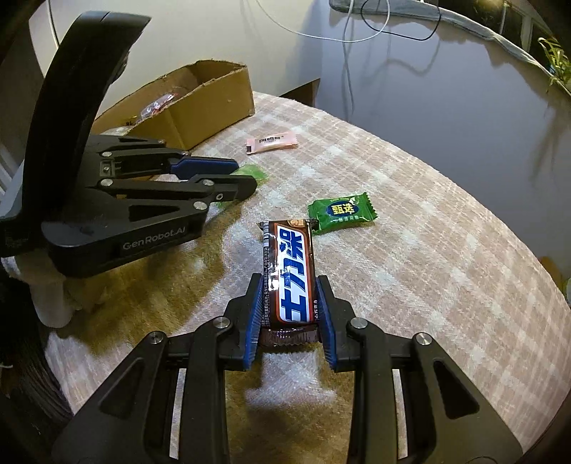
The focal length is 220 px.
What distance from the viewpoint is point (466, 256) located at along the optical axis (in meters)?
0.125

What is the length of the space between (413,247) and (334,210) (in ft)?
0.207

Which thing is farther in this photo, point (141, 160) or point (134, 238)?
point (141, 160)

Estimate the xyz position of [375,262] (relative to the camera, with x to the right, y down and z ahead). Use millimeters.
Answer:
(57, 25, 133)

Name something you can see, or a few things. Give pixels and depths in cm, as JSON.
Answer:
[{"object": "pink packet", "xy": [272, 143], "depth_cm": 19.7}, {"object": "green candy", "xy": [341, 213], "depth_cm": 14.7}, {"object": "brown chocolate bar", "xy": [290, 275], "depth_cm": 11.1}]

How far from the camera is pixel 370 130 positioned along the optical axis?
619 mm

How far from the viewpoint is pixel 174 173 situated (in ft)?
0.462

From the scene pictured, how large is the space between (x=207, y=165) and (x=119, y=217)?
3.73 inches

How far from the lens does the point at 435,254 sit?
0.427 feet

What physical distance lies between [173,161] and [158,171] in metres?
0.015

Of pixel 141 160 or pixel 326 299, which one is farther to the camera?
pixel 141 160

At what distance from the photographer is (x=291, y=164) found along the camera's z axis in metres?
0.186

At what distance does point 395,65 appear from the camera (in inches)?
15.94

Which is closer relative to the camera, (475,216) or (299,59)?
(475,216)

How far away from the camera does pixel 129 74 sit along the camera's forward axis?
227mm

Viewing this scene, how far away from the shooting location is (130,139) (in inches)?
5.07

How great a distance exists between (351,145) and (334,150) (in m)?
0.020

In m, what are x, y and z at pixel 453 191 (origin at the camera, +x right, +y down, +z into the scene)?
(0.154, -0.031, 0.159)
